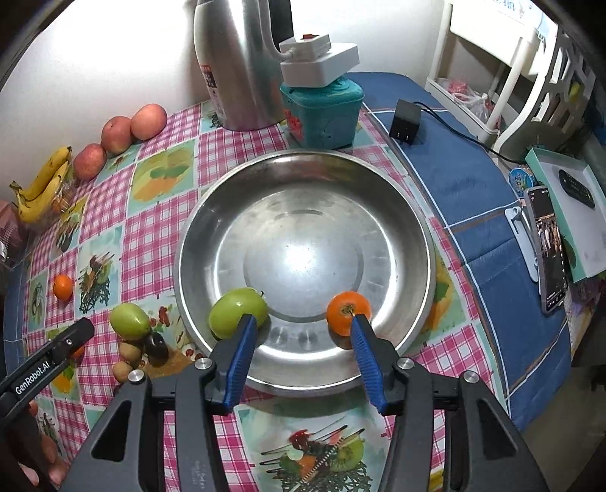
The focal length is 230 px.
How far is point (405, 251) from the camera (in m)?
0.206
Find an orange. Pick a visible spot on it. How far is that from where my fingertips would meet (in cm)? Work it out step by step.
Where the fingertips would meet: at (303, 324), depth ≈ 12.9 cm
Orange: at (345, 304), depth ≈ 17.5 cm
Ahead = object depth − fingertip depth = 17.5 − 12.9 = 4.6 cm
Right of the fingertips ≈ 3.3 cm
Down from the fingertips ≈ -0.2 cm
Total distance = √(ahead² + right² + down²) = √(4.6² + 3.3² + (-0.2)²) = 5.7 cm
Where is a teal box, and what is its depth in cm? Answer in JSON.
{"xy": [320, 117], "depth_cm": 21.3}
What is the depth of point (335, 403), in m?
0.170
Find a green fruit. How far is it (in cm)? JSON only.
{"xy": [236, 303], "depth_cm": 17.5}
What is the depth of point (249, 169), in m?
0.230
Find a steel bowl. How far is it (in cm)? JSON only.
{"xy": [302, 228], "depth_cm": 23.5}
